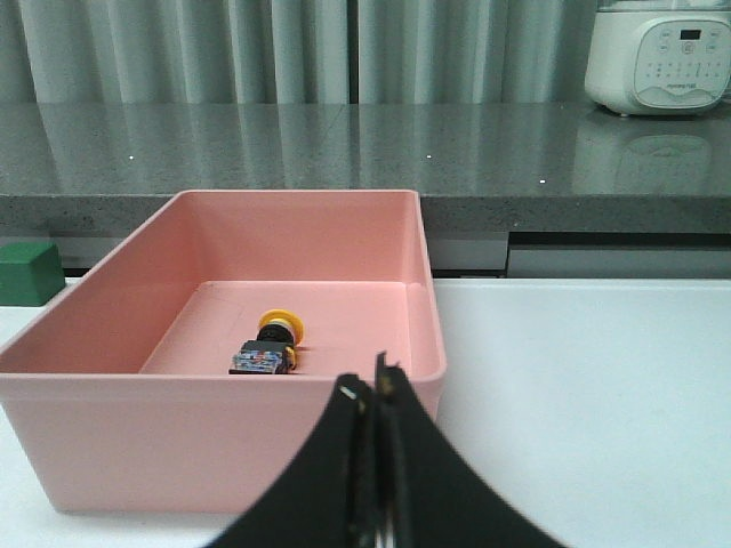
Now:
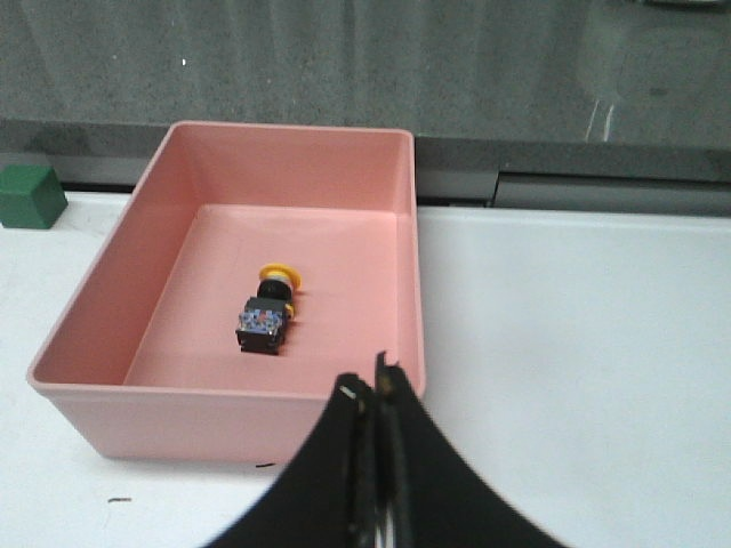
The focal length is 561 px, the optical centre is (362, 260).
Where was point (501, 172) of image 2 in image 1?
[511, 235]
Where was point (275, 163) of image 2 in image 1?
[280, 230]
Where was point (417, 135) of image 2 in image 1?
[422, 194]
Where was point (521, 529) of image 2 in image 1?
on the gripper
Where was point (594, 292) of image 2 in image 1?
[630, 342]
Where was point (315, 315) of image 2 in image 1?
[320, 368]
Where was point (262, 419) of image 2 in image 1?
[251, 427]
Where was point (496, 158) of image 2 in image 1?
[504, 217]
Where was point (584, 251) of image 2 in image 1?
[611, 307]
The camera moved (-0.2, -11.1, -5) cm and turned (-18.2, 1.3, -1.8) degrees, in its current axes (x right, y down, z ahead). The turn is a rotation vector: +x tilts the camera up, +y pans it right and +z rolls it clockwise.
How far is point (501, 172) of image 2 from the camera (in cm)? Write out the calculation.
Same point in image 1: (511, 235)
Lens distortion: small
Without the rotation = (511, 235) rotated by (18.2, -1.3, 1.8) degrees = (510, 53)
Shift in y = 53 - 172 = -119 px
Pixels from centre = 53 - 260 = -207 px
Depth = (focal length · move down - pixels from centre · move ahead) / shift = (561 · (-11.1) - (-207) · (-5)) / (-119) = (-6227.1 - 1035) / (-119) = -7262.1 / (-119) = 61.0 cm
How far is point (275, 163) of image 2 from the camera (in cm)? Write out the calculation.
Same point in image 1: (280, 230)
Lens distortion: small
Without the rotation = (280, 230) rotated by (18.2, -1.3, 1.8) degrees = (264, 38)
Shift in y = 38 - 163 = -125 px
Pixels from centre = 38 - 260 = -222 px
Depth = (focal length · move down - pixels from centre · move ahead) / shift = (561 · (-11.1) - (-222) · (-5)) / (-125) = (-6227.1 - 1110) / (-125) = -7337.1 / (-125) = 58.7 cm
